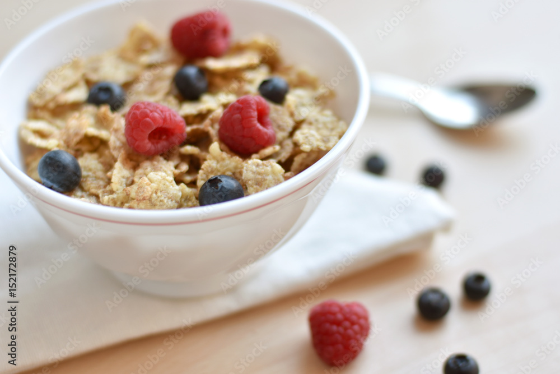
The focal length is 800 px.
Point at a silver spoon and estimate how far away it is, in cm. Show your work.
Location: (454, 100)
Endpoints: (371, 92), (527, 103)
Size in pixels = sqrt((527 - 371)**2 + (103 - 92)**2) = 156 px
Actual size ~ 7.3 cm
Distance from the camera = focal length * actual size / size in pixels = 800 * 7.3 / 156 = 37.4 cm
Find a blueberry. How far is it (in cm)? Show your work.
Location: (59, 171)
Endpoints: (41, 157), (78, 184)
Size in pixels = sqrt((78 - 41)**2 + (184 - 157)**2) = 46 px
Actual size ~ 1.4 cm
Distance from the camera = focal length * actual size / size in pixels = 800 * 1.4 / 46 = 24.3 cm
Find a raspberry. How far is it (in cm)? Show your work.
Location: (339, 331)
Endpoints: (335, 365), (341, 303)
Size in pixels = sqrt((341 - 335)**2 + (365 - 303)**2) = 62 px
Actual size ~ 2.1 cm
Distance from the camera = focal length * actual size / size in pixels = 800 * 2.1 / 62 = 27.1 cm
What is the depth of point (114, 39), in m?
0.321
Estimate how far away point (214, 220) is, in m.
0.234
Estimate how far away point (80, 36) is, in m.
0.310
